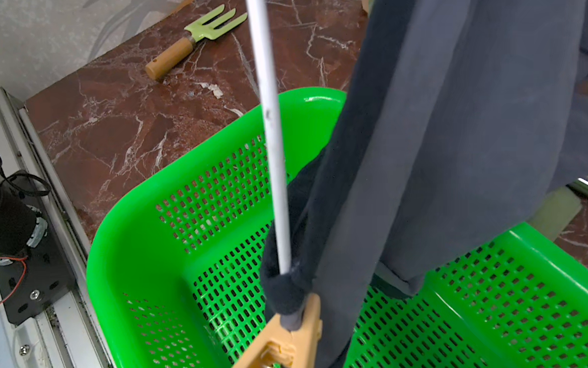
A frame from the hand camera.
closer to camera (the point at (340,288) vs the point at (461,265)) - The point at (340,288).
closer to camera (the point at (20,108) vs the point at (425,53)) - The point at (425,53).
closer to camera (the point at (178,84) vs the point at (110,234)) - The point at (110,234).
